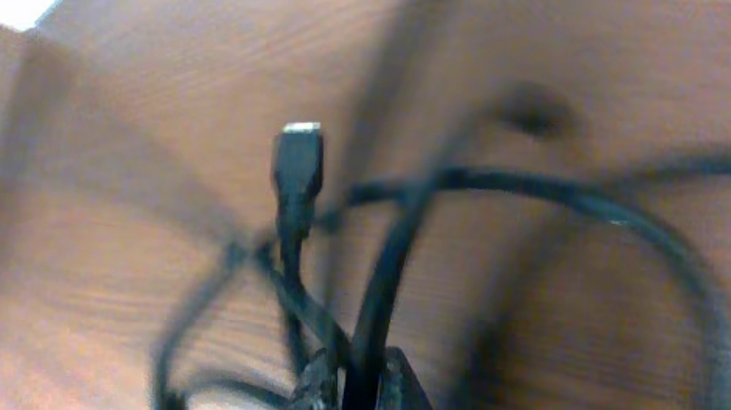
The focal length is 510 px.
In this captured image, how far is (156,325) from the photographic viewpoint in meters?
0.31

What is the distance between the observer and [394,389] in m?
0.07

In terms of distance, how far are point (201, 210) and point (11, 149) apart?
0.57 meters

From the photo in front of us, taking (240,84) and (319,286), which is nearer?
(319,286)

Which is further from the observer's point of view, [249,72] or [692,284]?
[249,72]

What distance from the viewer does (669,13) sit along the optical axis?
14.5cm

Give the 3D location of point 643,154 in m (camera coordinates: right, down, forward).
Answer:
(0.078, -0.014, 0.142)

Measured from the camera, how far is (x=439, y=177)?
0.19 metres

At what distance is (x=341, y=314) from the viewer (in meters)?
0.21

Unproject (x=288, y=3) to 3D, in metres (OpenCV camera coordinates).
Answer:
(-0.044, -0.115, 0.287)

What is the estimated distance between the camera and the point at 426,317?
17.9cm

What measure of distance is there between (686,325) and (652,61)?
75 mm

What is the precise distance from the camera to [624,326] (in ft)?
0.45

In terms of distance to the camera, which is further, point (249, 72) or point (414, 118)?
point (249, 72)

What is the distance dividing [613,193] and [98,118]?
0.47m

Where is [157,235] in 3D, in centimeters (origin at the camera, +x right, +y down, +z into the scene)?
(-13.7, 2.0, 33.3)

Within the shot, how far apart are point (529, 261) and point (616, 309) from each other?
29 millimetres

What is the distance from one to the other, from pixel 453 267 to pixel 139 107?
1.083 feet

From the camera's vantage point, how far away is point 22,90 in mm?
741

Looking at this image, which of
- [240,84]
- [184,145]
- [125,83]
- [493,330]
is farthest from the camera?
[125,83]

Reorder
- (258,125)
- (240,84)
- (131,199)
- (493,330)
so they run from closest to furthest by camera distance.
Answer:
1. (493,330)
2. (258,125)
3. (240,84)
4. (131,199)

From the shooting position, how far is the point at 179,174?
0.33 metres

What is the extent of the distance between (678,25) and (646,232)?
6.0 centimetres
